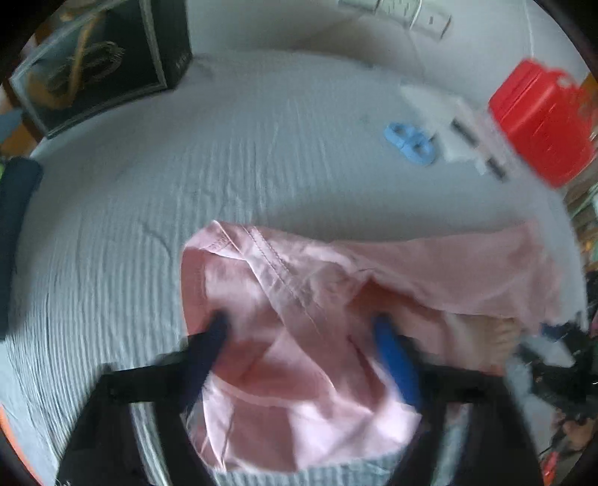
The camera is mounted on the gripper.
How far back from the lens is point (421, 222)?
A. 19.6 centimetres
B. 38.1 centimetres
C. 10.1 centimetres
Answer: A
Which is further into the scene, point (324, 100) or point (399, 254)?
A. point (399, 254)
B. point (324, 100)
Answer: B
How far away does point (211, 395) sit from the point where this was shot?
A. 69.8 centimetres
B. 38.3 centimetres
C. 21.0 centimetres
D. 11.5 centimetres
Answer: D
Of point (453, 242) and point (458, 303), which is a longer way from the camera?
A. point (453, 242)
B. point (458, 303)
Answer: A
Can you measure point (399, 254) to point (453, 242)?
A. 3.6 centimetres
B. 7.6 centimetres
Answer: B
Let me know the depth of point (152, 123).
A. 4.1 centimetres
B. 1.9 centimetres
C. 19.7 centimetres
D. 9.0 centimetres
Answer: C
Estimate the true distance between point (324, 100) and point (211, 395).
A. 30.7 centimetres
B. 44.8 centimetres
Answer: A
